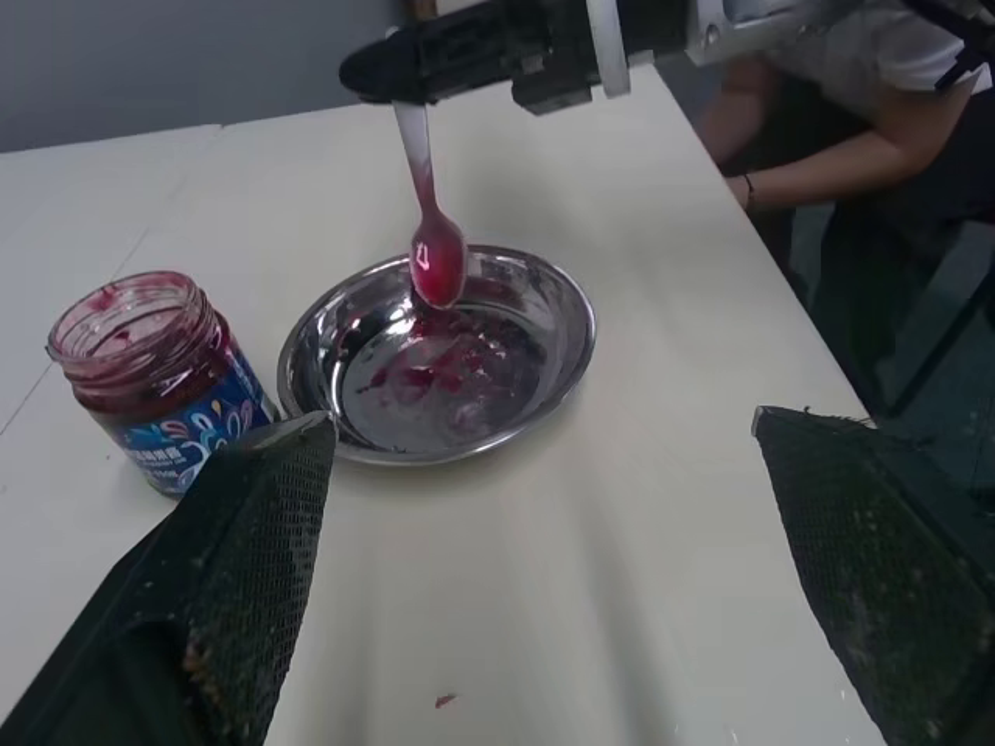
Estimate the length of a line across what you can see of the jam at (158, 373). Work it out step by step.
Actual span ≈ 5.4 cm
Endpoints: (99, 422), (225, 320)
Span in the image = sqrt((225 - 99)^2 + (422 - 320)^2) = 162 px
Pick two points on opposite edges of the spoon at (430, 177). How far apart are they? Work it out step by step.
Actual span ≈ 8.5 cm
Endpoints: (423, 106), (443, 307)
Span in the image = sqrt((443 - 423)^2 + (307 - 106)^2) = 202 px
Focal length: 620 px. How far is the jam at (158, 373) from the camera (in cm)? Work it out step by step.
Depth = focal length * actual span / span in the image = 620 * 5.4 / 162 = 20.7 cm
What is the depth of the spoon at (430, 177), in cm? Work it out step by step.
Depth = focal length * actual span / span in the image = 620 * 8.5 / 202 = 26.1 cm
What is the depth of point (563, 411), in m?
0.258
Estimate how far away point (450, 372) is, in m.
0.279
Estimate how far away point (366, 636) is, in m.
0.201
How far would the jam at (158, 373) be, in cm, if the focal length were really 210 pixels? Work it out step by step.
Depth = focal length * actual span / span in the image = 210 * 5.4 / 162 = 7.0 cm
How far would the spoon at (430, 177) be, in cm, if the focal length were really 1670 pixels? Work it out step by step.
Depth = focal length * actual span / span in the image = 1670 * 8.5 / 202 = 70.3 cm
